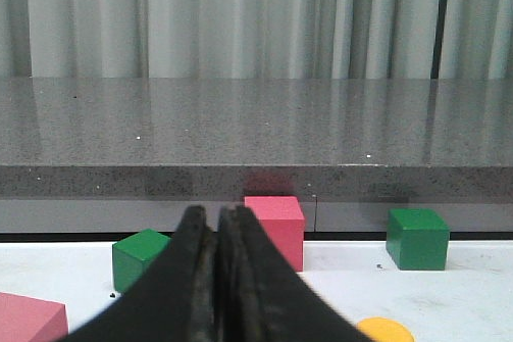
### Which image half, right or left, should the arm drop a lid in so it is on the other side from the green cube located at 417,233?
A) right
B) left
B)

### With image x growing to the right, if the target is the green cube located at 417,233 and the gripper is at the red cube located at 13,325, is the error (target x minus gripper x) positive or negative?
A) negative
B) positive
B)

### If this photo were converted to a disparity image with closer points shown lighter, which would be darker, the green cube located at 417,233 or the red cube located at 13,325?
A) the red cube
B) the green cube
B)

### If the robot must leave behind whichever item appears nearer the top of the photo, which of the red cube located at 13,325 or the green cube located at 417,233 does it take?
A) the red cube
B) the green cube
A)

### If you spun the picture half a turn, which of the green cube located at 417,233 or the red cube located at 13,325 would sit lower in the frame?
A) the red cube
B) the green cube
B)

